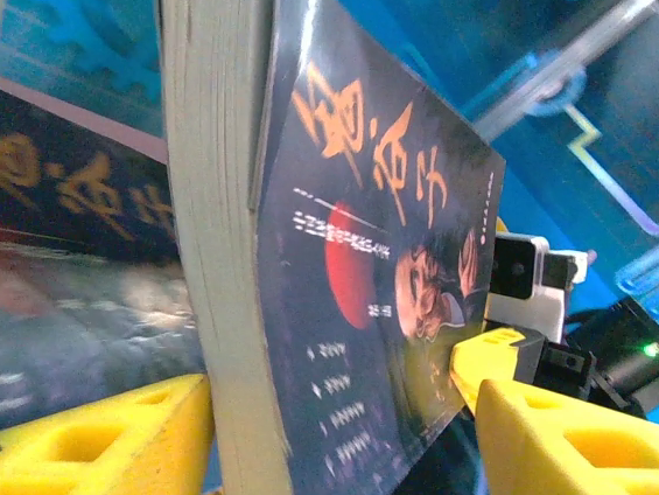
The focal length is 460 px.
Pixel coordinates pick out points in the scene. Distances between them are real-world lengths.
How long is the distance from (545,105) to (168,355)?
83.9cm

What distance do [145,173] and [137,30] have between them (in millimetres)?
251

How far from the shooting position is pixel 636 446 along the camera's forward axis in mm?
66

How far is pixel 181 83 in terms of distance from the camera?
0.082 m

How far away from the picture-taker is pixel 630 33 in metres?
0.756

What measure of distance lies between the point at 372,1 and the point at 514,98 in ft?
1.398

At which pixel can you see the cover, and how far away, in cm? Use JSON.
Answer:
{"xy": [363, 304], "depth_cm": 14.3}

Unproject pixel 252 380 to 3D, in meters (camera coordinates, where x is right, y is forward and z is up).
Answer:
(-0.015, 0.088, -0.025)

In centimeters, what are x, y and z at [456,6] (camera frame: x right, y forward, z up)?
(16.7, 58.0, 31.6)

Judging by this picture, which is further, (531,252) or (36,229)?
(531,252)

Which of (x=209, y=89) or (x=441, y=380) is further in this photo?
(x=441, y=380)

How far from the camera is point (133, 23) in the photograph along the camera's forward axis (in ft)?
1.323

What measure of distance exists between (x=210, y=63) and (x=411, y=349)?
13.9 centimetres

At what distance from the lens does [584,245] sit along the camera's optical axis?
765mm

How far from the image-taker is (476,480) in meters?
0.820

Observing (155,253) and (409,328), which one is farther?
(155,253)

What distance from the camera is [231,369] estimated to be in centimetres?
8.8

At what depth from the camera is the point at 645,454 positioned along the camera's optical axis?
0.210 feet
